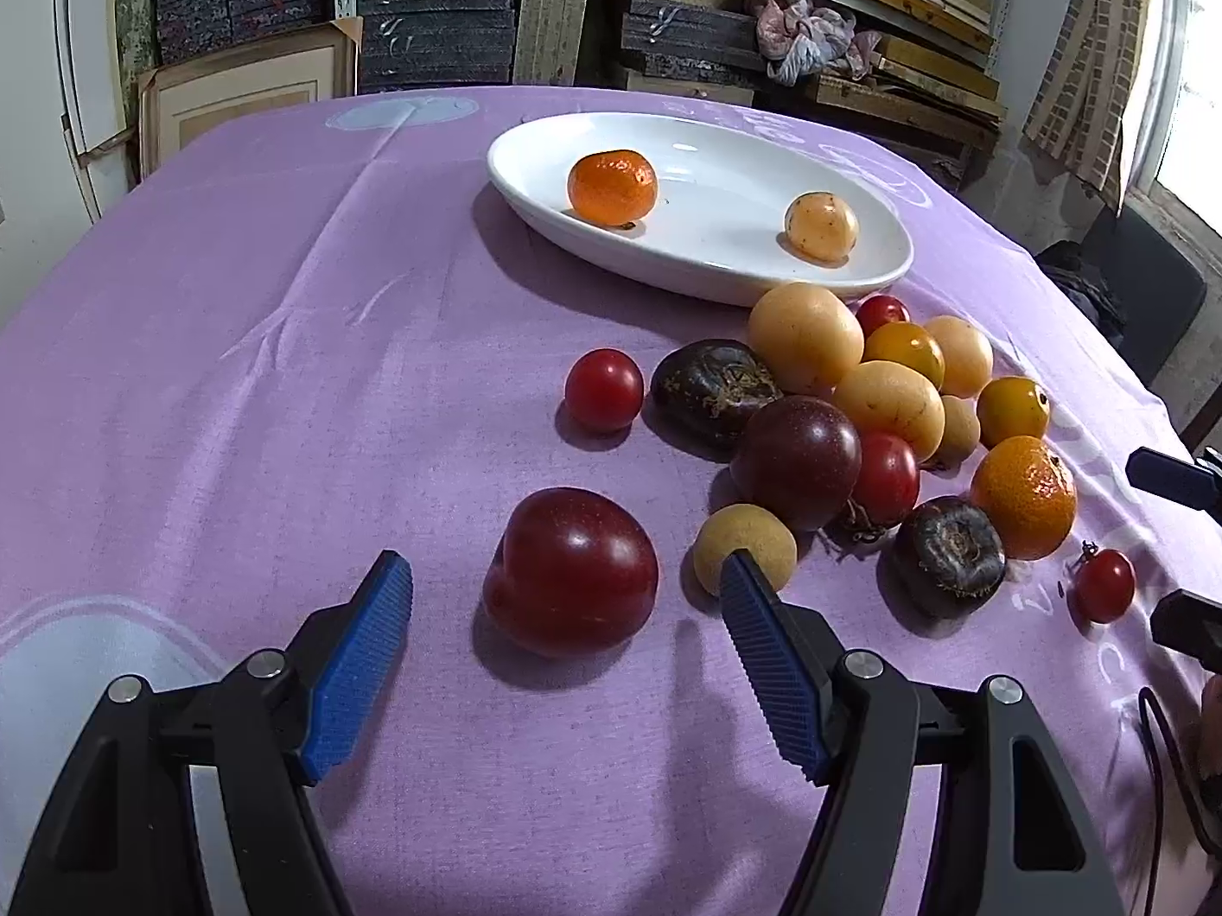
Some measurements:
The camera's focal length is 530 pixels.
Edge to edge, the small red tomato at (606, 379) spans 2.5 centimetres.
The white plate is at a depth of 27.6 centimetres.
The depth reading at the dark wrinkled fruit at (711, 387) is 16.8 centimetres.
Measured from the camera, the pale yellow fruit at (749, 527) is 13.0 centimetres away.
